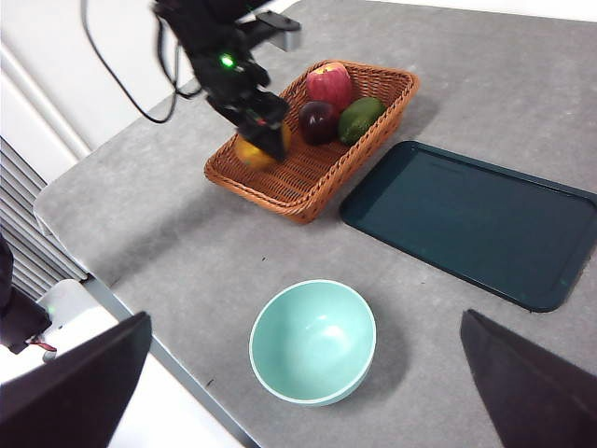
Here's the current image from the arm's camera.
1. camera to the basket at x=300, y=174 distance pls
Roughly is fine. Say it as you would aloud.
sixty centimetres
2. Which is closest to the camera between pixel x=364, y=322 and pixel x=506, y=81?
pixel x=364, y=322
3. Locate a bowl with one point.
x=314, y=340
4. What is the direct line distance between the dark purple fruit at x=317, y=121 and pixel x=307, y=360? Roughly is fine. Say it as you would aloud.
thirty-three centimetres
